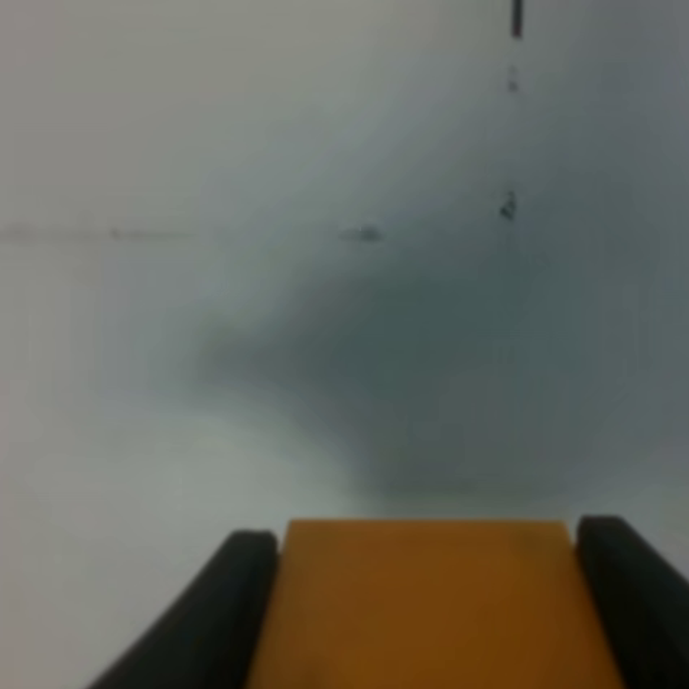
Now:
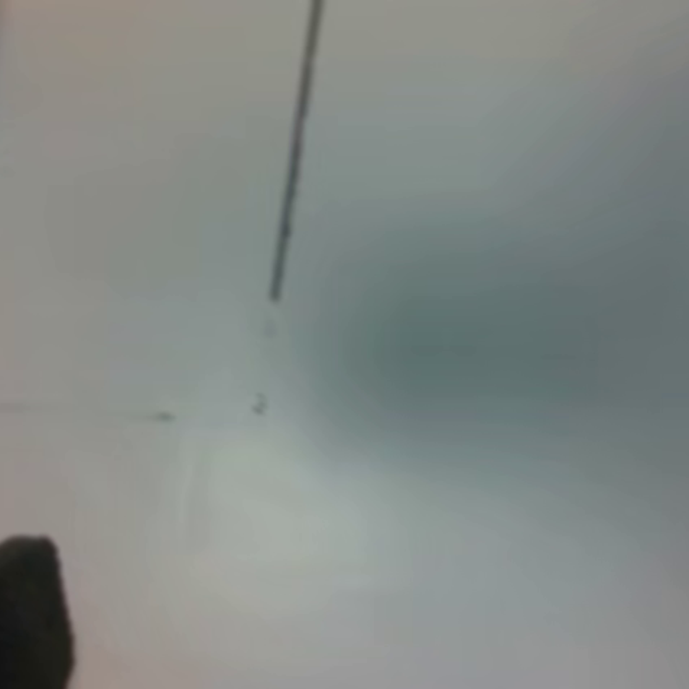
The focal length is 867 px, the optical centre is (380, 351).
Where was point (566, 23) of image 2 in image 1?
out of view
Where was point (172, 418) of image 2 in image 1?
[349, 231]
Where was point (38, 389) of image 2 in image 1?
[146, 202]
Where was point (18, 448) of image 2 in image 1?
[126, 291]
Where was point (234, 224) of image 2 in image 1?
out of view
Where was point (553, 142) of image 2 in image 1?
out of view
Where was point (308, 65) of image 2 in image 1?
out of view
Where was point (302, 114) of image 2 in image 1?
out of view
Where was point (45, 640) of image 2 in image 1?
on the gripper
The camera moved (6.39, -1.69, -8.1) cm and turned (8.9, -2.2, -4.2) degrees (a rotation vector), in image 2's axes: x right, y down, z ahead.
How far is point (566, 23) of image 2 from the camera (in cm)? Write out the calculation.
In image 1: out of view, so can't triangulate
Depth by eye ≈ 25.0 cm
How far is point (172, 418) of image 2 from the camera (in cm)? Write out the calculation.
In image 1: (349, 231)
Lens distortion: small
Without the rotation = (349, 231) rotated by (-8.9, 2.2, 4.2) degrees = (386, 366)
Shift in x = 386 - 172 = 214 px
Pixels from centre = 386 - 380 = 6 px
Depth = (focal length × move right - pixels from centre × move ahead) / shift = (867 × 6.39 - 6 × (-8.1)) / 214 = (5540.13 - (-48.6)) / 214 = 5588.73 / 214 = 26.1 cm
